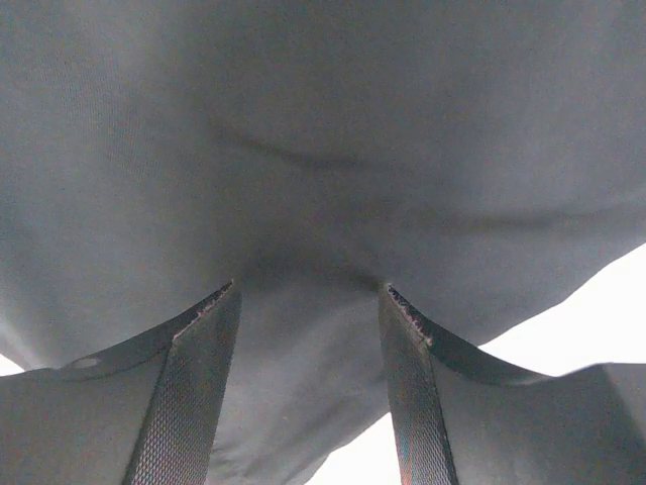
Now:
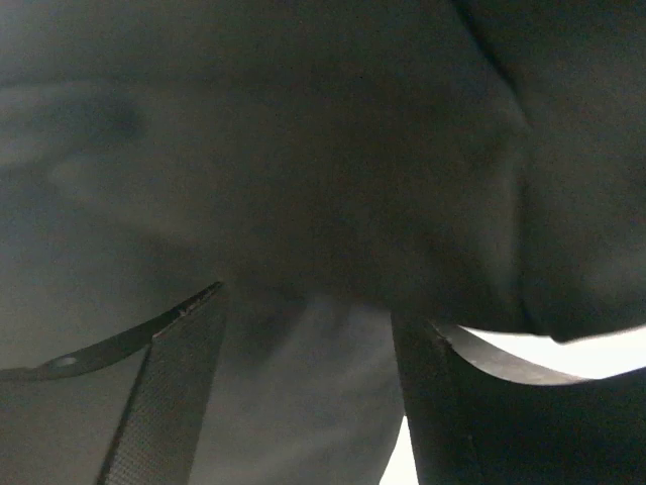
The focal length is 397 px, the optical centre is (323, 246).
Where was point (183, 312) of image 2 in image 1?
on the gripper
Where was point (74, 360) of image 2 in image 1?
on the gripper
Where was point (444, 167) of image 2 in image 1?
out of view
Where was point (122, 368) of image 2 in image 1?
on the gripper
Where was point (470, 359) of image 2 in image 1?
on the gripper
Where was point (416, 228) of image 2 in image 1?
out of view
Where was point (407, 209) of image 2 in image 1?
out of view
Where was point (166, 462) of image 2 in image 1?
on the gripper
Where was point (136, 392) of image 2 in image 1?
on the gripper
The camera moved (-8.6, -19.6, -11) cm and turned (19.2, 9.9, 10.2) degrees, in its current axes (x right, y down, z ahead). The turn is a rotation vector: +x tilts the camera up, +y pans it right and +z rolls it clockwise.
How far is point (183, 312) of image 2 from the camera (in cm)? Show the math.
Same point in image 1: it moves with the camera, so can't triangulate
Depth ≈ 11.0 cm
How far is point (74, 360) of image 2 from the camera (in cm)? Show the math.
Same point in image 1: it moves with the camera, so can't triangulate
Depth ≈ 7.8 cm
